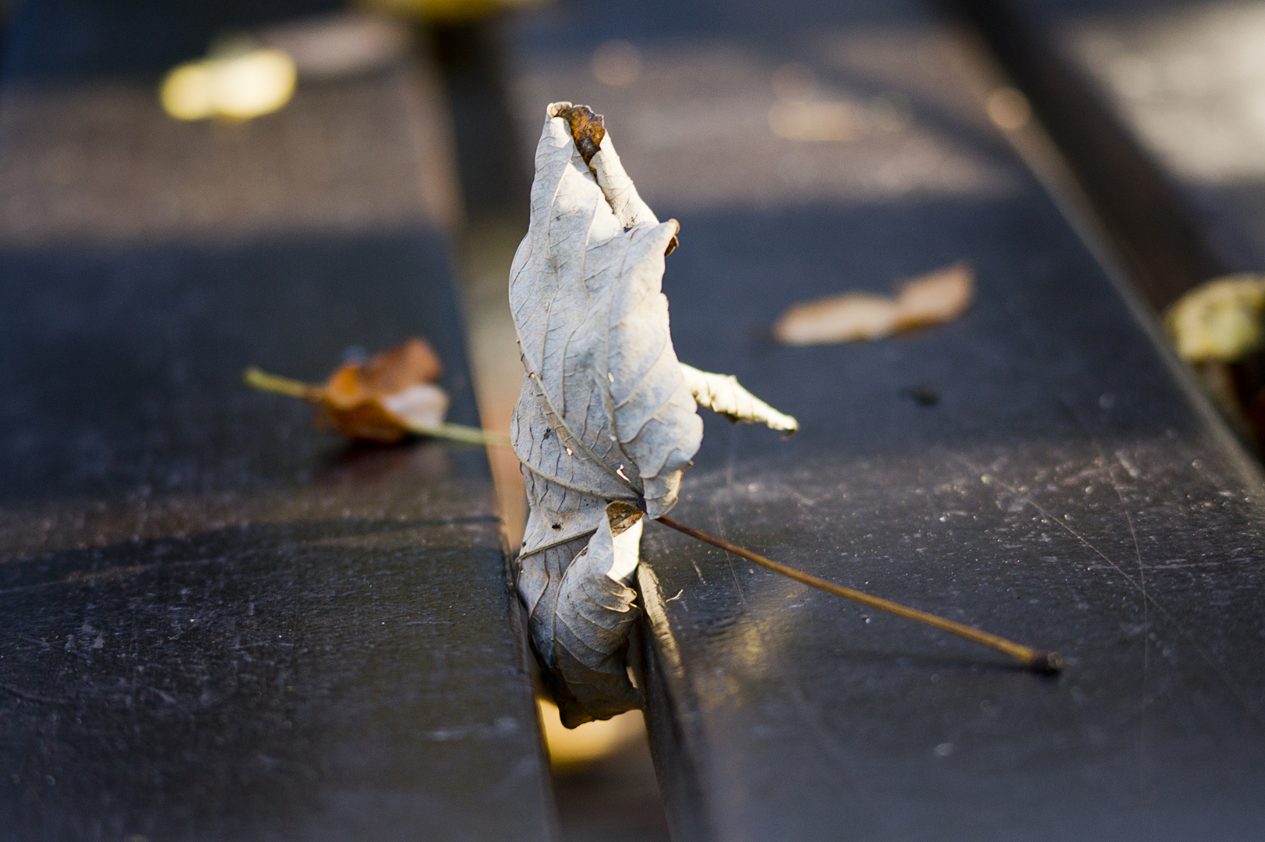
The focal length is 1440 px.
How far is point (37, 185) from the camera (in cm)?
37.0
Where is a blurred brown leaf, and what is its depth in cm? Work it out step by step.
Pixel: (879, 310)
Edge pixels: (773, 333), (973, 288)
Apparent span = √((973 − 773)² + (333 − 288)²) = 205 px
Actual span ≈ 4.3 cm
Distance from the camera = focal length × actual span ÷ apparent span = 1440 × 4.3 ÷ 205 = 30.2 cm
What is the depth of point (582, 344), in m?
0.212
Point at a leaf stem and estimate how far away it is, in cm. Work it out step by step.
Pixel: (882, 604)
Edge pixels: (662, 521), (1060, 669)
Apparent span = √((1060 − 662)² + (669 − 521)²) = 425 px
Actual span ≈ 6.2 cm
Distance from the camera = focal length × actual span ÷ apparent span = 1440 × 6.2 ÷ 425 = 21.0 cm
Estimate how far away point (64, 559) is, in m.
0.249
